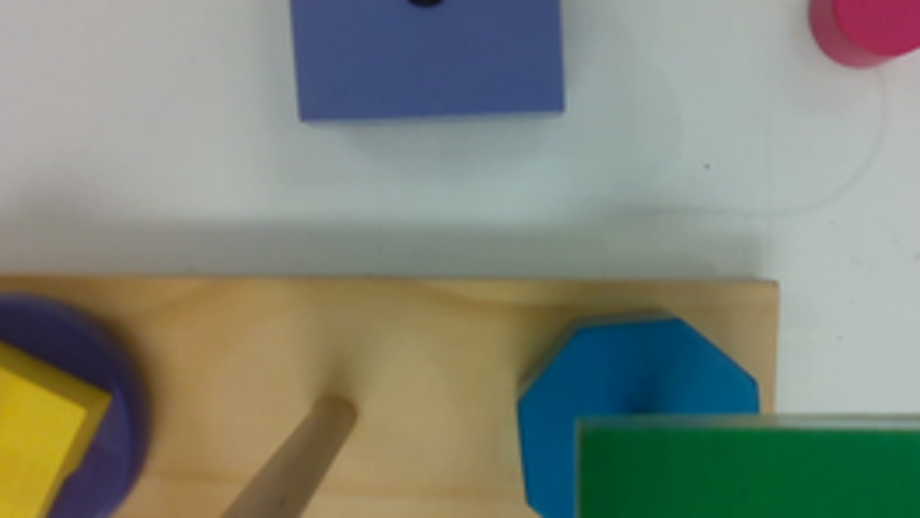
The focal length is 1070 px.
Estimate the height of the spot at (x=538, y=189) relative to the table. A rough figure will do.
0cm.
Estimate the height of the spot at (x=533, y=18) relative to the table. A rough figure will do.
3cm.
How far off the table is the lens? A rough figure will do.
35cm.
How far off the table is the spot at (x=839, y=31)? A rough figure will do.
2cm.
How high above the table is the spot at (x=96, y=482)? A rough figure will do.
3cm.
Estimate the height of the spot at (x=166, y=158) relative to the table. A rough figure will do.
0cm.
